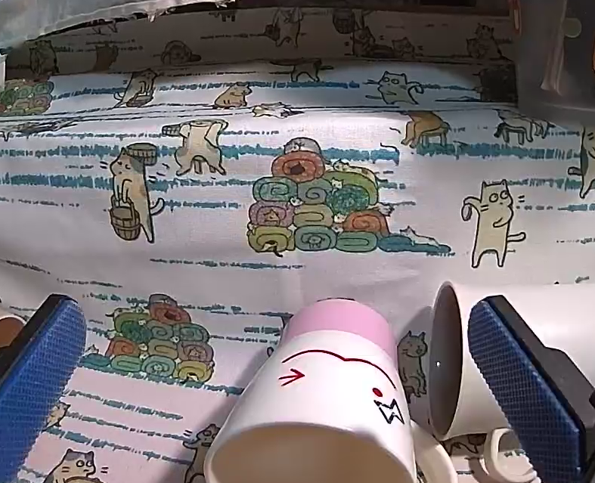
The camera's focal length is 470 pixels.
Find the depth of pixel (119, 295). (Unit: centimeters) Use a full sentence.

The picture puts pixel (119, 295) at a depth of 27.5 centimetres.

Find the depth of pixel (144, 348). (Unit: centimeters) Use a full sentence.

The picture puts pixel (144, 348) at a depth of 28.8 centimetres.

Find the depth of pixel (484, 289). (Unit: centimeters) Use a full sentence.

The picture puts pixel (484, 289) at a depth of 21.4 centimetres.

